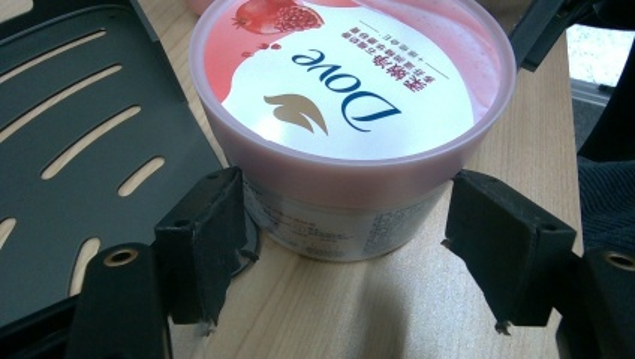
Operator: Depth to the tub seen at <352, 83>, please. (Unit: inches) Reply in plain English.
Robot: 3.1 inches, roughly.
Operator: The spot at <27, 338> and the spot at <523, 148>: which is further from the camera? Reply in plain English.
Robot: The spot at <523, 148> is the farther one.
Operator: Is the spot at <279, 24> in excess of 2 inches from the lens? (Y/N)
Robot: Y.
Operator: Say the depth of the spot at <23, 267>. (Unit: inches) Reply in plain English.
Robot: Roughly 5.0 inches.
